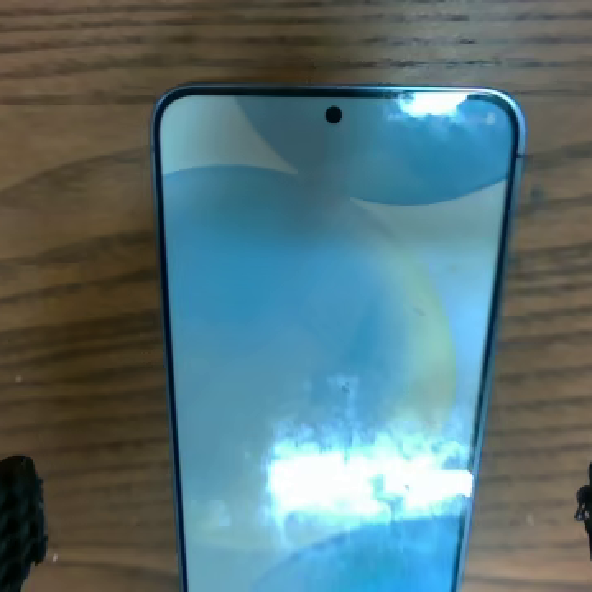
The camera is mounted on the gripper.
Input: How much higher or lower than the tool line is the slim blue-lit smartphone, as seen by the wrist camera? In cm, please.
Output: 1.3 cm up.
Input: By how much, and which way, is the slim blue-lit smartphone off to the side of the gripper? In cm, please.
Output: 0.8 cm to the right.
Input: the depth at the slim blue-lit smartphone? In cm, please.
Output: Roughly 12.0 cm.
